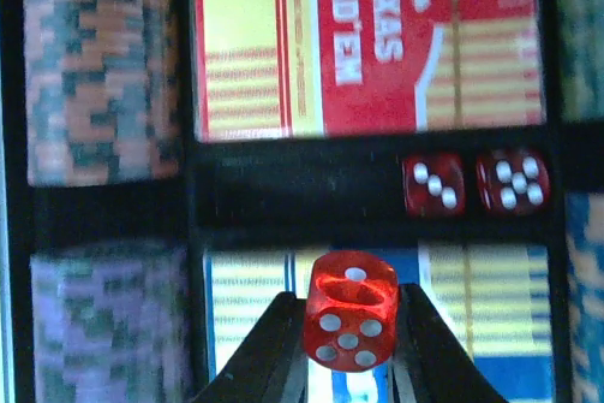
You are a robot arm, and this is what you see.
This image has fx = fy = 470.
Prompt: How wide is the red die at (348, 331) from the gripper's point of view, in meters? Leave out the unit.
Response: 0.015

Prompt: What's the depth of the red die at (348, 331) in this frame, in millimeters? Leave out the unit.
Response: 80

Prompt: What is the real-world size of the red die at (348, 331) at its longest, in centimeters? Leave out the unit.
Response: 2.1

